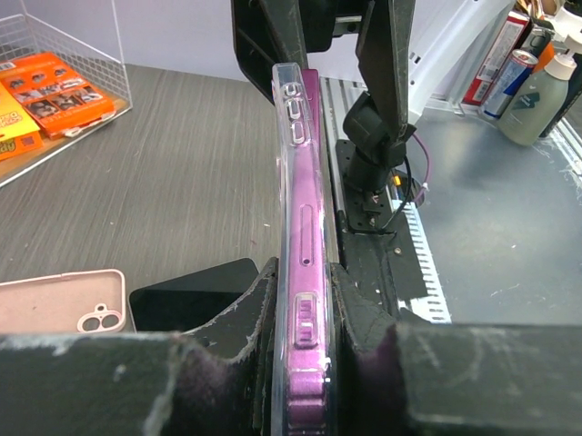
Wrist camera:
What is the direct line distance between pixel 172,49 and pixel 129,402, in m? Just about 0.804m.
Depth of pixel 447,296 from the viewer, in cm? Somewhere near 50.3cm.
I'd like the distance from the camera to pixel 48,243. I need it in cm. Maybe 46.9cm.
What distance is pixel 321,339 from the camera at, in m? 0.079m, roughly.
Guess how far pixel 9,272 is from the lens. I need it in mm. Pixel 9,272 sits about 439mm away.
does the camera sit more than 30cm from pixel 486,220 yes
